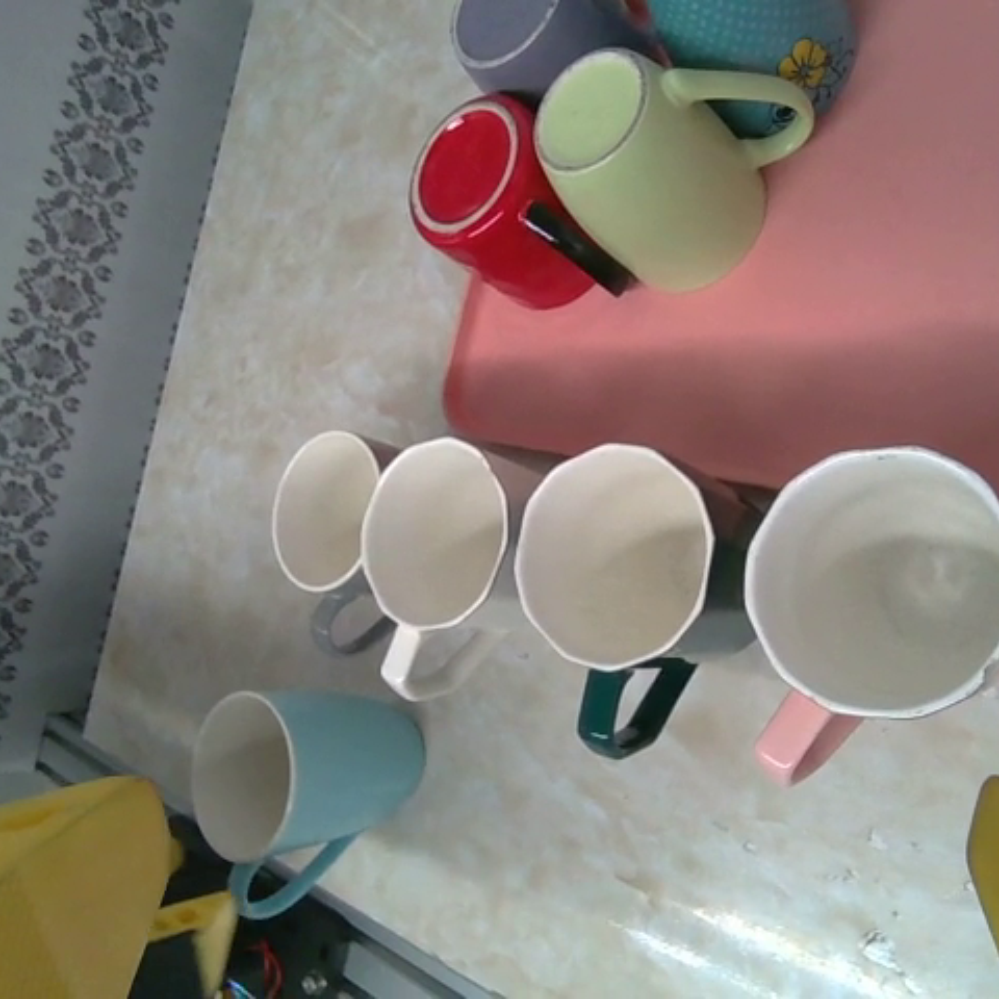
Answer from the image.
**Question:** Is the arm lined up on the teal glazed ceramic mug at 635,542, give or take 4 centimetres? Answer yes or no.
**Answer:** no

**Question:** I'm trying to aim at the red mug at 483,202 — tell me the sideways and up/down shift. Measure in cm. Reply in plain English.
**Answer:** 3.8 centimetres left and 3.3 centimetres up in the gripper's own frame.

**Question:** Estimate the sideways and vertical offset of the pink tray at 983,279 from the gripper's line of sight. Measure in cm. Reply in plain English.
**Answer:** Jog 18.0 centimetres right and 0.9 centimetres up.

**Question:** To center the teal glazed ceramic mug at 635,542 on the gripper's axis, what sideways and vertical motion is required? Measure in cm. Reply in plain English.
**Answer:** To center the teal glazed ceramic mug at 635,542 on the tool axis, the gripper moves 3.0 centimetres right and 8.8 centimetres down.

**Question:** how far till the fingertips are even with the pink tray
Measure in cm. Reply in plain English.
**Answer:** Roughly 28.6 centimetres ahead of the tips.

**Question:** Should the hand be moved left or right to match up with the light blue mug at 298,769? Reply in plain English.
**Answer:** I'd say left.

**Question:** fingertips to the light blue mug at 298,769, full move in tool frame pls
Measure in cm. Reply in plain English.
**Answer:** The TCP reaches the light blue mug at 298,769 after a tool-frame translation of 12.7 centimetres left, 21.0 centimetres down and 23.0 centimetres forward.

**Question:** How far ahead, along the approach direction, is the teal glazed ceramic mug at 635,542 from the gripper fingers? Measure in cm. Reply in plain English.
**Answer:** Roughly 23.1 centimetres ahead of the tips.

